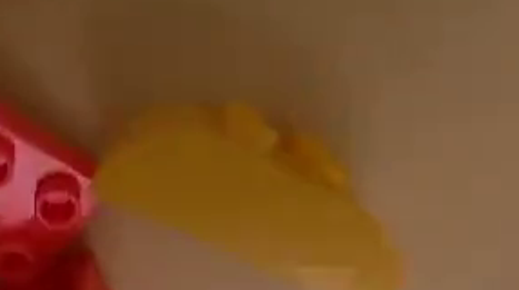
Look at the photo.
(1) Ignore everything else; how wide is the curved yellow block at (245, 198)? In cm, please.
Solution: 2.9cm
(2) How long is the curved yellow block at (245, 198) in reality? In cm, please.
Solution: 5.9cm
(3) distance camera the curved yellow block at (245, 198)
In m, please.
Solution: 0.135m
